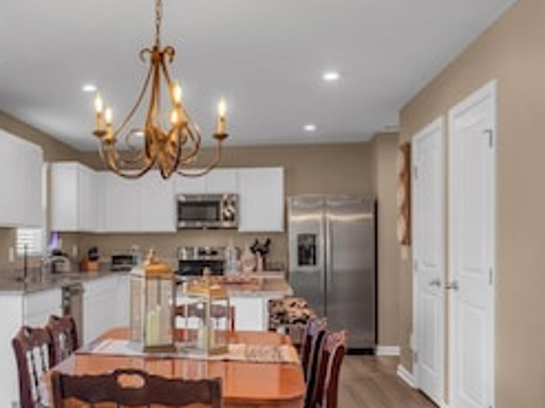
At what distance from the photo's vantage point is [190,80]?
5.14m

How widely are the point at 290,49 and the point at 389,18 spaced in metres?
0.74

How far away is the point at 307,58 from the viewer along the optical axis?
475cm

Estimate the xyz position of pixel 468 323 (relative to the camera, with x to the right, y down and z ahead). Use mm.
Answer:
(1209, 767, 4638)

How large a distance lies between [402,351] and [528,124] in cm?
349

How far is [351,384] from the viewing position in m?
6.14

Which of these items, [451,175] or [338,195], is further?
[338,195]

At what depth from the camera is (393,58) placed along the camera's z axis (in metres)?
4.84

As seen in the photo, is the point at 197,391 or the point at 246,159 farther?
the point at 246,159

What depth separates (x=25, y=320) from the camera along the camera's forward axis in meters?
4.75

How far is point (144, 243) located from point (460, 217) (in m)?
4.84

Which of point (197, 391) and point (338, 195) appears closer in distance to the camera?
point (197, 391)

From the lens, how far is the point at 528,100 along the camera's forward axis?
3698mm

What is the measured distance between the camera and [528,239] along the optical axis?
12.0 ft

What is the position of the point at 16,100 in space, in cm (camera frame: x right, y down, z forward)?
(-214, -87, 554)

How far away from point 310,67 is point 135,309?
2.59 m

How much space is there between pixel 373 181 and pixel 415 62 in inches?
140

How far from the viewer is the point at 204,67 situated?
15.8ft

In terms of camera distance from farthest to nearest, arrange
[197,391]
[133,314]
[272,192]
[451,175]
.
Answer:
1. [272,192]
2. [451,175]
3. [133,314]
4. [197,391]

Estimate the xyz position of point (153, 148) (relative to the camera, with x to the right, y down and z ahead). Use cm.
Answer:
(-55, -25, 314)

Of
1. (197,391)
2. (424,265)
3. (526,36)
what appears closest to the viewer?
(197,391)

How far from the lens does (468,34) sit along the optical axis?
4376 millimetres

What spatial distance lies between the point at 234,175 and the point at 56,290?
336cm
